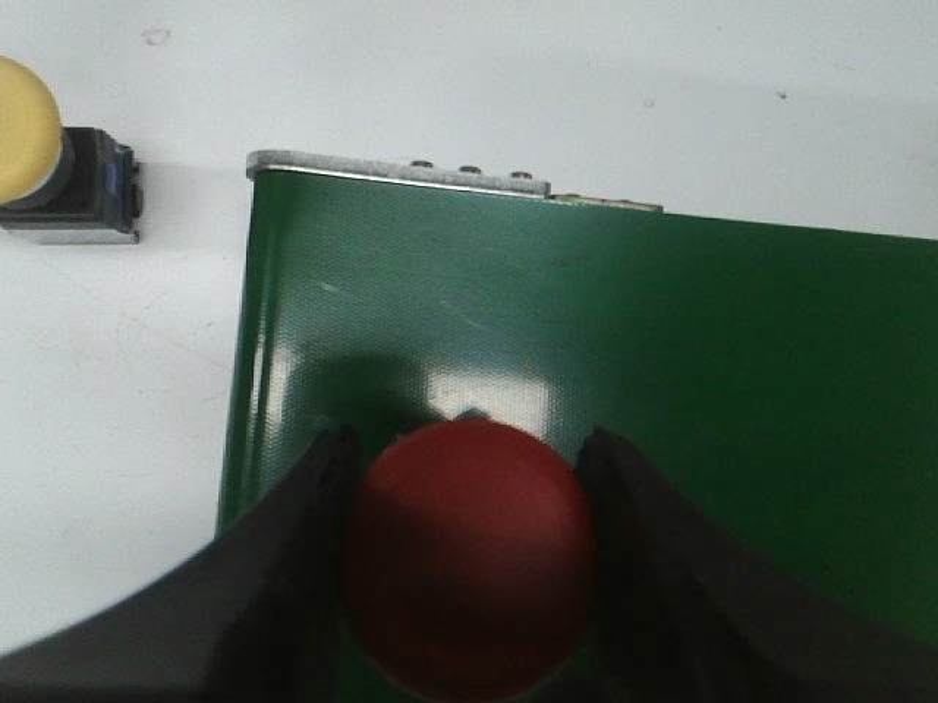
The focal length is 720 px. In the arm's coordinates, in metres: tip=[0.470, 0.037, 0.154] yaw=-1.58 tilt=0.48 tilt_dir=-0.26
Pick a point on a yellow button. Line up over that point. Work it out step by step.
Yellow button: at (31, 123)
Going straight down, the gripper lands at: (467, 527)
Gap right in the image ≈ -0.101 m
Gap up in the image ≈ 0.084 m
Image right, in the arm's axes = (cos(yaw), sin(yaw)) = (cos(-1.58), sin(-1.58)) = (-0.009, -1.000)
Image up, in the arm's axes = (-sin(yaw), cos(yaw)) = (1.000, -0.009)
Move = gap right × image right + gap up × image up = -0.101 × (-0.009, -1.000) + 0.084 × (1.000, -0.009) = (0.085, 0.100) m
Goal = tip + move = (0.470, 0.037) + (0.085, 0.100) = (0.555, 0.137) m
Length of the move = √(0.085² + 0.100²) = 0.131 m
Lined up to begin with (within 0.02 m)? 0.131 ≥ 0.02, so no
